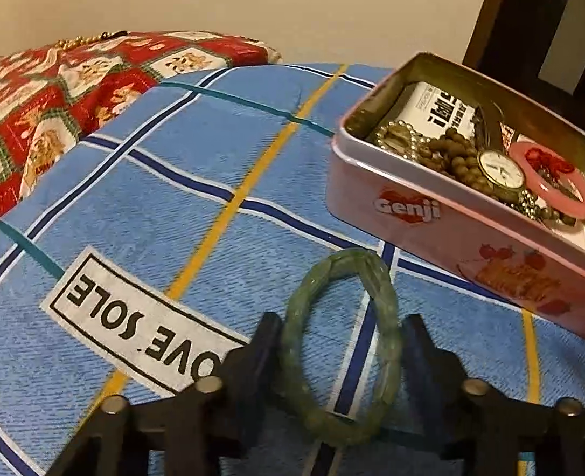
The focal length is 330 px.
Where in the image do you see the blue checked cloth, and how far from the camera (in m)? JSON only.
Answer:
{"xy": [208, 167], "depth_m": 0.173}

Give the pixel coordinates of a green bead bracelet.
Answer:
(336, 264)

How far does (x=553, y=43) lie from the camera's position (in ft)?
5.698

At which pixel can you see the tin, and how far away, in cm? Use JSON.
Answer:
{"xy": [444, 233], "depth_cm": 13.2}

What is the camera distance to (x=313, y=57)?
1.176 m

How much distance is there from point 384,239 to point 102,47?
44.6 centimetres

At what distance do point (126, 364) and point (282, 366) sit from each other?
0.195 feet

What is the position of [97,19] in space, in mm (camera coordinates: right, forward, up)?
(-1024, 1175, 1066)

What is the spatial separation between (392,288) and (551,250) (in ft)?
0.233

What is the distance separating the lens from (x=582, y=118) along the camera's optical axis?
198.1cm

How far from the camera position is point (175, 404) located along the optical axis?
71 millimetres

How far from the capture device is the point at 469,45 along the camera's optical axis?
938mm

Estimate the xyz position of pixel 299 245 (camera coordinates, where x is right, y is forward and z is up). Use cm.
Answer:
(0.3, 15.1, -0.3)

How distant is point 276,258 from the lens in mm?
146

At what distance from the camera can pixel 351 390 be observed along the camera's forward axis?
11.1 cm

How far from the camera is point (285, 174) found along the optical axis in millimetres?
176

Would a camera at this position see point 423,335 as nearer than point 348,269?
Yes

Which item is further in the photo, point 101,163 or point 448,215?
point 101,163

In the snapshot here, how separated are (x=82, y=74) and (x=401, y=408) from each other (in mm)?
384

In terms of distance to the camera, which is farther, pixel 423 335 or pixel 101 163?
pixel 101 163
